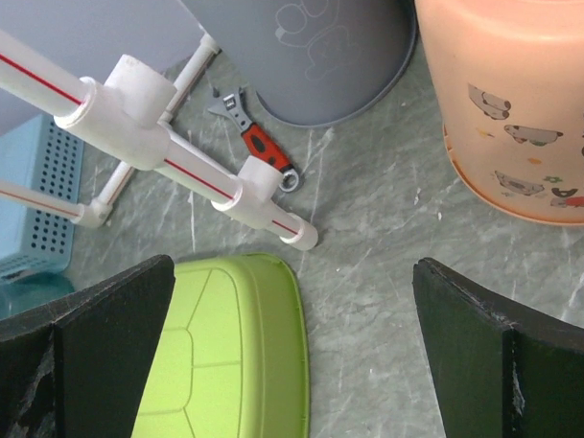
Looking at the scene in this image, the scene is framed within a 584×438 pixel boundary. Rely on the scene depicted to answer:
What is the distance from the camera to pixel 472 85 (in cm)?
25.5

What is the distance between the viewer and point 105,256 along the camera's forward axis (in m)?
0.692

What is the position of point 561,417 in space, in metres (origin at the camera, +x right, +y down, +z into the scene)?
(0.042, 0.031, 0.062)

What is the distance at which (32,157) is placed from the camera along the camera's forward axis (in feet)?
2.402

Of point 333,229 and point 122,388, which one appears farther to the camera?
point 333,229

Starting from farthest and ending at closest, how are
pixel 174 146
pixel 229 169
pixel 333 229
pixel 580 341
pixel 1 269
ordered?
pixel 1 269 → pixel 229 169 → pixel 333 229 → pixel 174 146 → pixel 580 341

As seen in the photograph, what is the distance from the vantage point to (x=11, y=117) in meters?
0.858

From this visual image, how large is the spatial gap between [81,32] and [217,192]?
0.534m

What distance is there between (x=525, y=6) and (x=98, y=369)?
247 mm

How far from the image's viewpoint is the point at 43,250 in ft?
2.297

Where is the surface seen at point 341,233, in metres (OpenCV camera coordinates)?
(0.060, 0.017, 0.496)

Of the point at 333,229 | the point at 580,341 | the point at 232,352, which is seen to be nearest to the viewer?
the point at 580,341

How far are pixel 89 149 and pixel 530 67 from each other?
78.8cm

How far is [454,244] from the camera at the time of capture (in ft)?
1.409

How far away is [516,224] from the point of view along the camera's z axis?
1.332ft

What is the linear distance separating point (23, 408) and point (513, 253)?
419 millimetres

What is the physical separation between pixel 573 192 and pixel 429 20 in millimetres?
180

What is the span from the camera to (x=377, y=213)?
1.582 feet

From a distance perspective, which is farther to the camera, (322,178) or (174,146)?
(322,178)

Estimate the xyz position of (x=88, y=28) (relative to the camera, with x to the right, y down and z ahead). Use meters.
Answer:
(-0.332, -0.312, 0.684)

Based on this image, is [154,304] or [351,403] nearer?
[154,304]

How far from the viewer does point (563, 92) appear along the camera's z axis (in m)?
0.217

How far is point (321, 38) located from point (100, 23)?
0.440m
